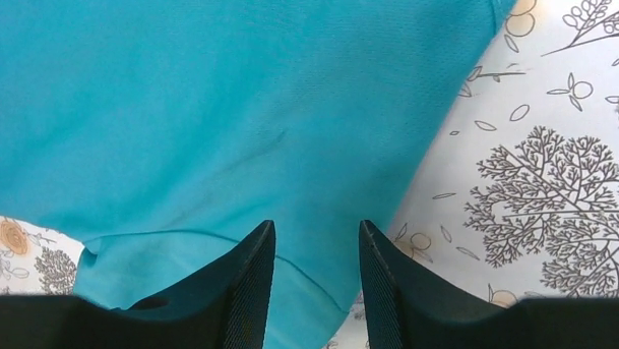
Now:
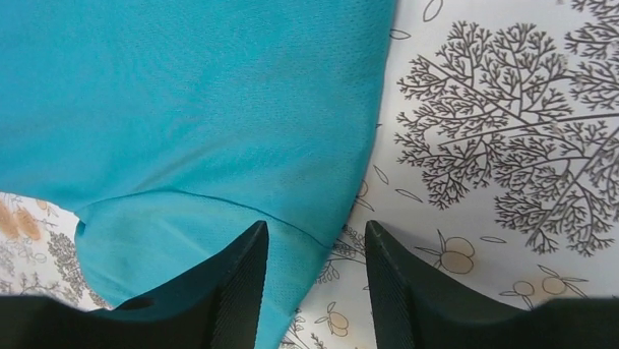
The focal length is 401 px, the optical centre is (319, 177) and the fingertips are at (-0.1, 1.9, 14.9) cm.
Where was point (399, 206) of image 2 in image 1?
[458, 261]
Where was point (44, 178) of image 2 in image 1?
[50, 205]
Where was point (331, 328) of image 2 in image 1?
out of view
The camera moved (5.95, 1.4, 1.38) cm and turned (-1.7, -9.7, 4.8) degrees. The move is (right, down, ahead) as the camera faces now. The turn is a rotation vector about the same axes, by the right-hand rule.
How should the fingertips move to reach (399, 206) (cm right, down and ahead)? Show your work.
Match in image 1: (458, 261)
Lens distortion: small
Corrected for the turn = (458, 261) rotated by (1.7, 9.7, -4.8) degrees = (545, 239)
Parallax in x = 545 - 399 = 146 px
Pixels from centre = 545 - 319 = 226 px
Depth = (focal length * move right - pixels from centre * move ahead) / parallax = (401 * 5.95 - 226 * 1.38) / 146 = (2385.95 - 311.88) / 146 = 2074.07 / 146 = 14.2 cm
Right of the camera = (x - centre x) * depth / focal length = (399 - 319) * 14.2 / 401 = 2.8 cm
Down from the camera = (y - centre y) * depth / focal length = (206 - 177) * 14.2 / 401 = 1.0 cm
From the fingertips = (right, down, depth) - fingertips = (2.8, 1.0, 14.2) - (-0.1, 1.9, 14.9) = (2.9, -0.9, -0.7) cm
If I closed now, would that point be between the fingertips? maybe
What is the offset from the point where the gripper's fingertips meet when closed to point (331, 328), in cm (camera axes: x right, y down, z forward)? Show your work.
Match in image 1: out of view, so can't triangulate
Estimated depth: about 18.4 cm
Right of the camera = (x - centre x) * depth / focal length = (331 - 319) * 18.4 / 401 = 0.6 cm
Down from the camera = (y - centre y) * depth / focal length = (328 - 177) * 18.4 / 401 = 6.9 cm
From the fingertips = (right, down, depth) - fingertips = (0.6, 6.9, 18.4) - (-0.1, 1.9, 14.9) = (0.7, 5.0, 3.5) cm
If I closed now, would that point be between the fingertips? no
